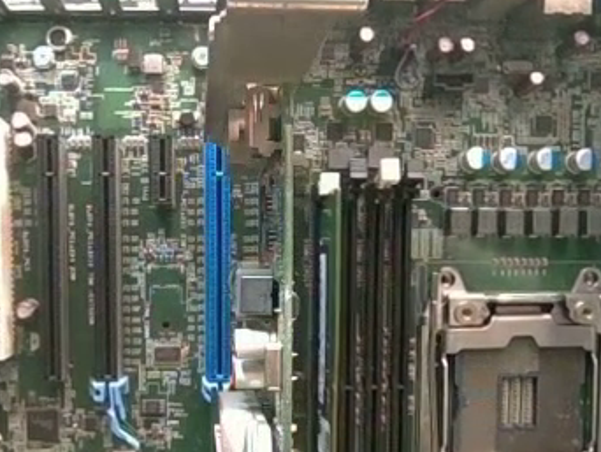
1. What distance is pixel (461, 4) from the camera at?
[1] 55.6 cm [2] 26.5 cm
2
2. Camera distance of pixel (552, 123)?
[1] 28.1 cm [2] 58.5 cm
1
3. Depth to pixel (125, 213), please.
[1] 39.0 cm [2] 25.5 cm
2
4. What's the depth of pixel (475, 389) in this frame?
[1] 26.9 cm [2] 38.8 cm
1
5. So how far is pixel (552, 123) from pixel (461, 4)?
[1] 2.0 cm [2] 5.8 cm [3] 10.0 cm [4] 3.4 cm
2
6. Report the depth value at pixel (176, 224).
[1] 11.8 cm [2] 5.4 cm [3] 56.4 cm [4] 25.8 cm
4
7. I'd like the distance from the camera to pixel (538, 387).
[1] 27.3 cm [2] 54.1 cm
1
